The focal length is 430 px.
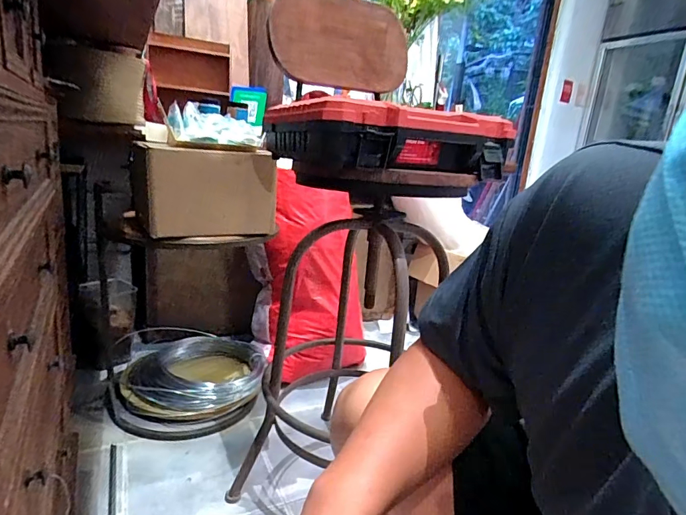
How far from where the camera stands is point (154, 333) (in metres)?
1.501

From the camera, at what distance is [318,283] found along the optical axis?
134.5 centimetres

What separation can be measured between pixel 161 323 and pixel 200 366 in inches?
9.73

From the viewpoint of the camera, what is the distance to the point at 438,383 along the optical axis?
1.370 ft

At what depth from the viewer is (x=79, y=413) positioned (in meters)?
1.131

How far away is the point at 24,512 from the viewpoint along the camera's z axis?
0.434 m

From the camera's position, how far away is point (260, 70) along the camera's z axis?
77.14 inches

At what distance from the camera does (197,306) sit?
149.9 cm

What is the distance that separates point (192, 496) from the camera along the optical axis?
0.914 meters

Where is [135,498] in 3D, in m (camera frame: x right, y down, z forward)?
(-0.431, 0.499, 0.901)

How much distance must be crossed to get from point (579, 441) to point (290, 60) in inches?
31.95

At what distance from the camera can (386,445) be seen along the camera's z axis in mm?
376

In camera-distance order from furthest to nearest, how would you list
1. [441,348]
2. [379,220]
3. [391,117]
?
[379,220] → [391,117] → [441,348]

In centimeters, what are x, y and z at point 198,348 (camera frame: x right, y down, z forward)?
(-46.7, 29.3, 140.7)

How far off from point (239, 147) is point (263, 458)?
727 millimetres

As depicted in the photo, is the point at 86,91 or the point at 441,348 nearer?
the point at 441,348

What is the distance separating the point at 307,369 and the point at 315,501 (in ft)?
3.355

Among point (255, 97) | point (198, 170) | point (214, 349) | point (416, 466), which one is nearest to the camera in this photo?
point (416, 466)

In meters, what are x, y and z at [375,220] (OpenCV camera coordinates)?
(0.061, -0.069, 0.804)

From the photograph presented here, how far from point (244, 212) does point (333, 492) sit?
2.585 feet

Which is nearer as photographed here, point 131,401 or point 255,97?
point 131,401

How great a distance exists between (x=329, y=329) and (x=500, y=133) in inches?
33.46

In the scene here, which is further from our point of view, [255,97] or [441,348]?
[255,97]
